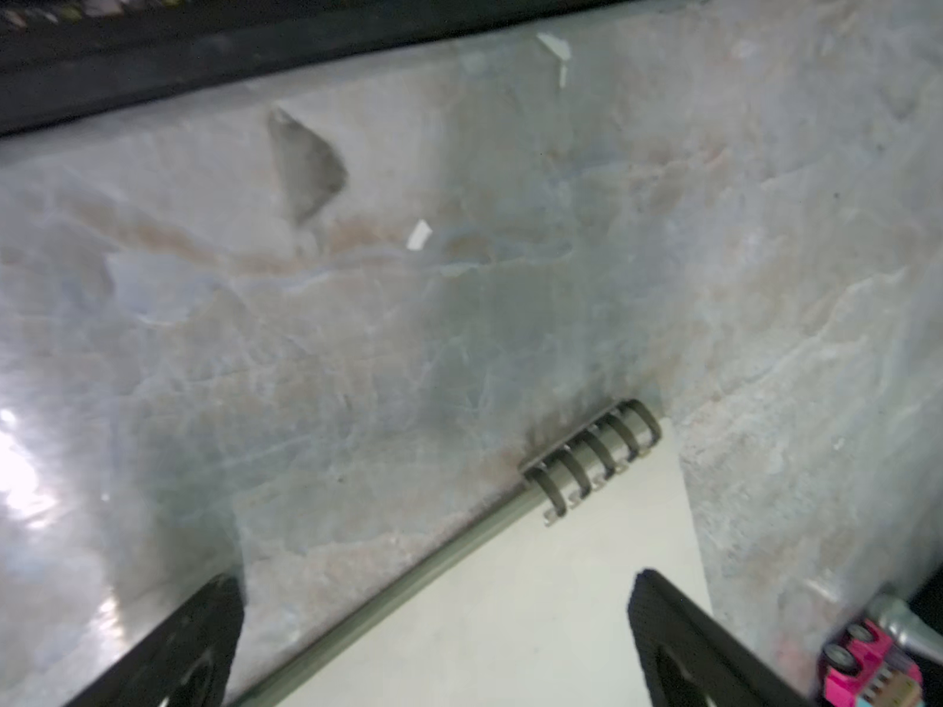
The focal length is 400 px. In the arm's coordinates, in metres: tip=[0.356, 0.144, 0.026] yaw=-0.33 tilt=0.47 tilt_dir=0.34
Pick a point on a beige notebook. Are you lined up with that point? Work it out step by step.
Beige notebook: pixel (512, 631)
Where the gripper would land: (406, 532)
Offset right in the picture ≈ 0.037 m
Offset up in the picture ≈ -0.043 m
Picture right, in the arm's axes = (cos(yaw), sin(yaw)) = (cos(-0.33), sin(-0.33)) = (0.946, -0.324)
Picture up, in the arm's axes = (-sin(yaw), cos(yaw)) = (0.324, 0.946)
Move = offset right × picture right + offset up × picture up = 0.037 × (0.946, -0.324) + (-0.043) × (0.324, 0.946) = (0.021, -0.053) m
Target = tip + move = (0.356, 0.144) + (0.021, -0.053) = (0.377, 0.091) m
Distance to move = √(0.021² + (-0.053)²) = 0.057 m
Lined up (within 0.02 m)? 0.057 ≥ 0.02, so no
